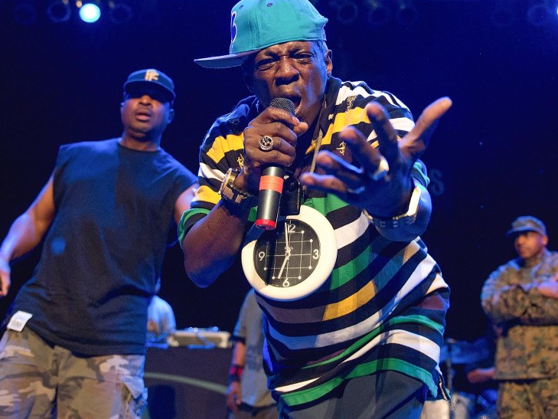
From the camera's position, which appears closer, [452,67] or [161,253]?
[161,253]

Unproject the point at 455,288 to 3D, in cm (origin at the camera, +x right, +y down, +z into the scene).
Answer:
(224, 101, 868)

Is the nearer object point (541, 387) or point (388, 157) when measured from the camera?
point (388, 157)

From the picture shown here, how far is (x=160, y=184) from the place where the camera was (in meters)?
3.60

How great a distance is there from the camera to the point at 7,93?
846cm

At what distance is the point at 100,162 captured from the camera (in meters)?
3.67

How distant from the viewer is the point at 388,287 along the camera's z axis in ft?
6.78

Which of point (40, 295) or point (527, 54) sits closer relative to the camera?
point (40, 295)

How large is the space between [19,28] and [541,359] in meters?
6.66

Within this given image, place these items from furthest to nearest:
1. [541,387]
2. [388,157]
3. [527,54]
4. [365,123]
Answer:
[527,54] > [541,387] > [365,123] > [388,157]

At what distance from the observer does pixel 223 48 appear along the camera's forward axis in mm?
7892

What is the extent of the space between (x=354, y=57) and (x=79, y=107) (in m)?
3.53

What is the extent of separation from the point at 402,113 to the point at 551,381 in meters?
4.83

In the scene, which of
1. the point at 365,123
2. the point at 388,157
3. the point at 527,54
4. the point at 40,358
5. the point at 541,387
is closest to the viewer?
the point at 388,157

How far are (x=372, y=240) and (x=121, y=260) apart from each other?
1.69 metres

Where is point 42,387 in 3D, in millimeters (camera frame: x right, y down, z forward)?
(-1109, 833, 3113)

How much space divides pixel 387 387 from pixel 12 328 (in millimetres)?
1968

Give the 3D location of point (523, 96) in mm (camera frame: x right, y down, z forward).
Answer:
(2879, -1330, 8026)

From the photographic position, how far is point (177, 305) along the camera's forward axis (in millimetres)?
9017

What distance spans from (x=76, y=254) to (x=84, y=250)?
0.15 feet

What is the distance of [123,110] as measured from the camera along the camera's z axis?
397cm

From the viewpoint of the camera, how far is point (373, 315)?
205cm

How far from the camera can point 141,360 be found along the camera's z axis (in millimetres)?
3345
